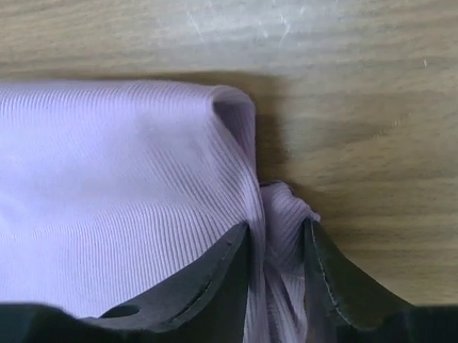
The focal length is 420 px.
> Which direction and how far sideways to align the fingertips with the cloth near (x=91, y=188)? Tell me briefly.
Should be 7.0 cm to the left.
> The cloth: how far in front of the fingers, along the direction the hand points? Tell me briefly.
Something like 1.8 cm.
